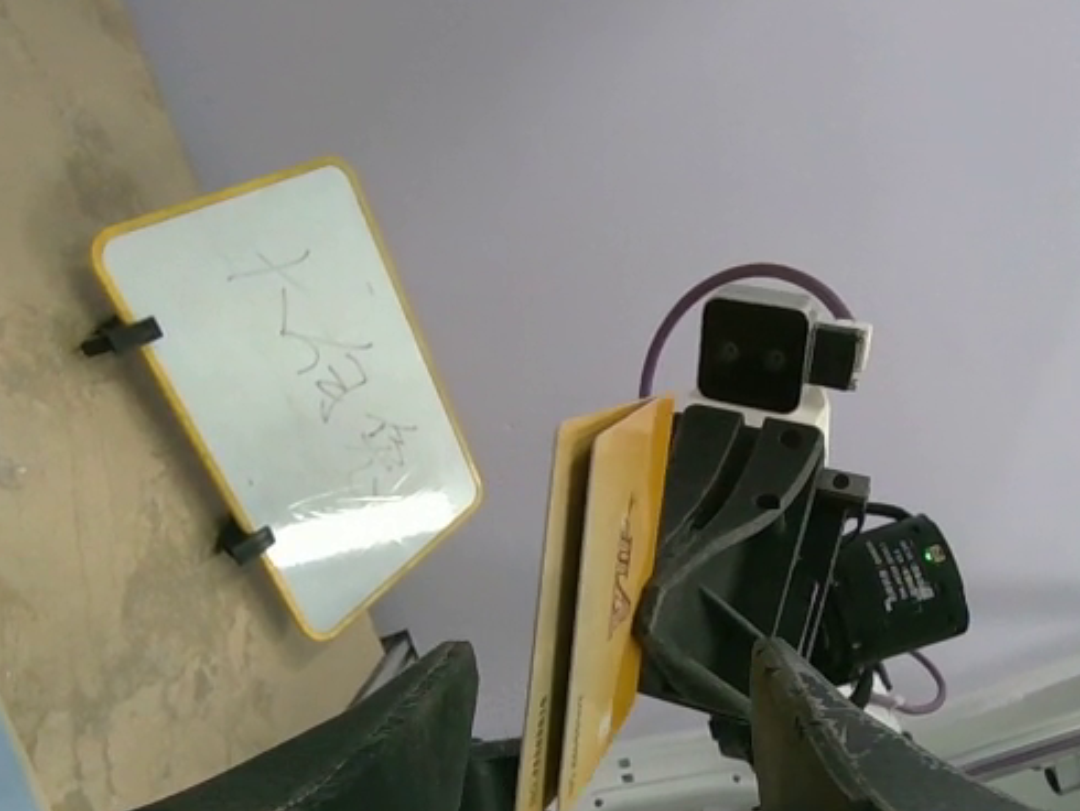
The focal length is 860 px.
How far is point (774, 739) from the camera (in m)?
0.122
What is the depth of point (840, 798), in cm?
8.3
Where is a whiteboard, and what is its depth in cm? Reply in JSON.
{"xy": [285, 382], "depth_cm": 58.6}
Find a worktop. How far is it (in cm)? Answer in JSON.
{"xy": [31, 549], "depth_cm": 40.7}
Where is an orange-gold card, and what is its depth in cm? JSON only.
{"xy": [598, 615], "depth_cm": 17.4}
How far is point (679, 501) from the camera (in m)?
0.265
